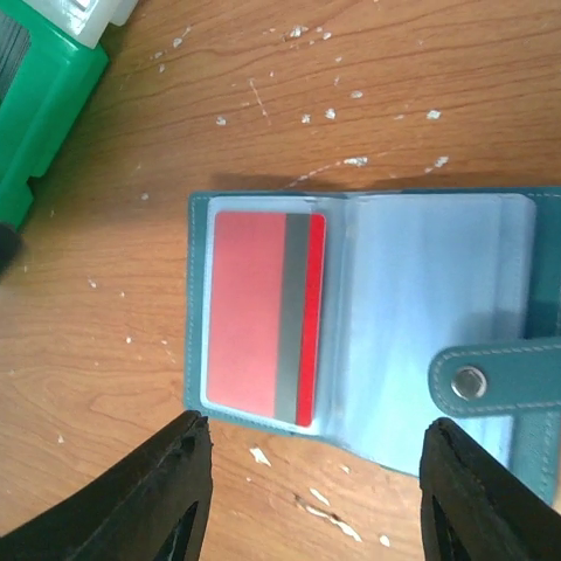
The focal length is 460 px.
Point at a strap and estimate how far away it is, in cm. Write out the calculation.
Pixel: (544, 373)
Opposite edges: (507, 341), (521, 411)
Apparent size = √((521 - 507)² + (411 - 341)²) = 71 px
Actual size ≈ 2.0 cm
Distance = focal length × actual size / apparent size = 460 × 2.0 / 71 = 13.0 cm
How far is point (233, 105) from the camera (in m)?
0.221
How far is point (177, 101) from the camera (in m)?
0.244
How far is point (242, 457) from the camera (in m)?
0.219
